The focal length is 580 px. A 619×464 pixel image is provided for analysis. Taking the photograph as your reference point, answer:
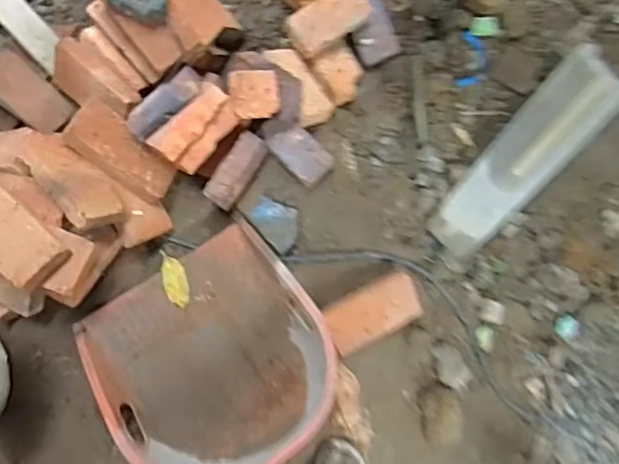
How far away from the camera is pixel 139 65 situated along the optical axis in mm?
1133

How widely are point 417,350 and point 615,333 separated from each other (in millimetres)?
477

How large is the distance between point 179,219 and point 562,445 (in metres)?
0.97

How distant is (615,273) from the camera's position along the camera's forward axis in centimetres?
131.1

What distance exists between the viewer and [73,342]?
1.11 m

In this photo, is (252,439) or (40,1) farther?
(40,1)

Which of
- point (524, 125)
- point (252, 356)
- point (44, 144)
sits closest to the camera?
point (44, 144)

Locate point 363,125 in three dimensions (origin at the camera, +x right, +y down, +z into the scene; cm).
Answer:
(11.6, -22.6, 125.0)

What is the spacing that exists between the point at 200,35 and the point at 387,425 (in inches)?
33.96

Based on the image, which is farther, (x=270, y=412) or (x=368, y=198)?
(x=368, y=198)

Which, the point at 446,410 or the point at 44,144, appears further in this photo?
the point at 446,410

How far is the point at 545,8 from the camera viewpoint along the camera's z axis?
136.5cm

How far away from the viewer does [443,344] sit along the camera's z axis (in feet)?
4.07

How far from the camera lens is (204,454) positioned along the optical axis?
1.12m

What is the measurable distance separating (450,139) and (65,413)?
0.98 meters

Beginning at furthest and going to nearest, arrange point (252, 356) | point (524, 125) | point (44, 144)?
point (524, 125)
point (252, 356)
point (44, 144)

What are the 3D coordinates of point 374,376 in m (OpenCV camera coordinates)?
(0.135, 0.304, 1.195)

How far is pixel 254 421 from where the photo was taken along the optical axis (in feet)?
3.72

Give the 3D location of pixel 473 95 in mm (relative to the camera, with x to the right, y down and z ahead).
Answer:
(363, -300, 1297)

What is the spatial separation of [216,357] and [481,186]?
667 mm

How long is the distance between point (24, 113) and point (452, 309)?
935mm

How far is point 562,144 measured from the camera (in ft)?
4.19

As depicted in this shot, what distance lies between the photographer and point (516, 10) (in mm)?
1361
